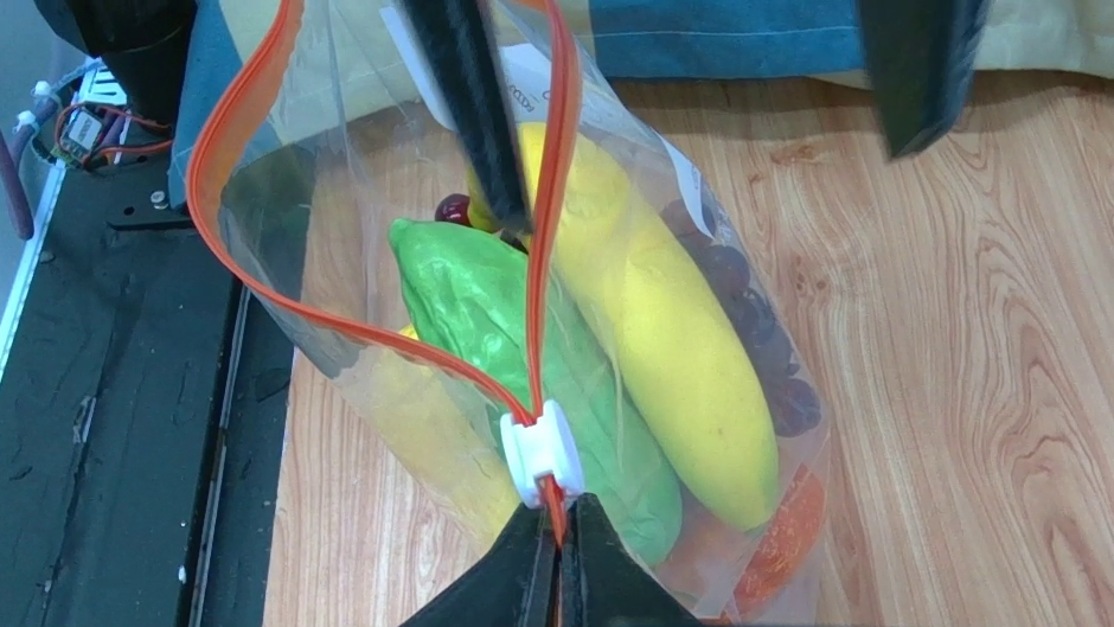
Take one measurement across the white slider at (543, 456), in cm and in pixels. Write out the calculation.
True span ≈ 1.1 cm
Edges: (509, 468), (576, 446)
Span in pixels = √((576 - 509)² + (468 - 446)²) = 71 px
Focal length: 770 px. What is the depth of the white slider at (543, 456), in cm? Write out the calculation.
Distance = focal length · true span / span in pixels = 770 · 1.1 / 71 = 11.9 cm
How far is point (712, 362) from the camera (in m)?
0.21
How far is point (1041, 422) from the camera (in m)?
0.36
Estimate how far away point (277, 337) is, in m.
0.42
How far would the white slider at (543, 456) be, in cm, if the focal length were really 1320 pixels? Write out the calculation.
Distance = focal length · true span / span in pixels = 1320 · 1.1 / 71 = 20.5 cm
